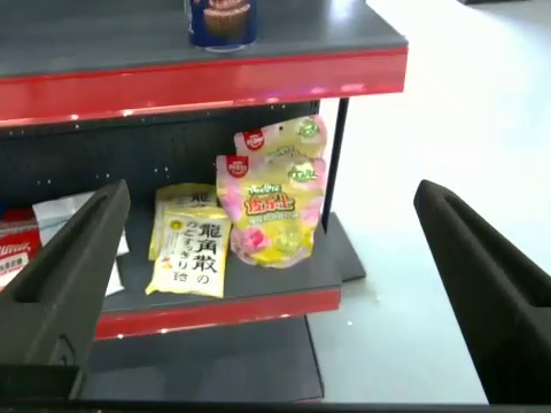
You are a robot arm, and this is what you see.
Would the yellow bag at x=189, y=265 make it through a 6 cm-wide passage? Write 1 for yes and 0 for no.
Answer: 0
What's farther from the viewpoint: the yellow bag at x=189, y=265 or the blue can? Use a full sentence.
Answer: Between the yellow bag at x=189, y=265 and the blue can, the more distant from the lens is the yellow bag.
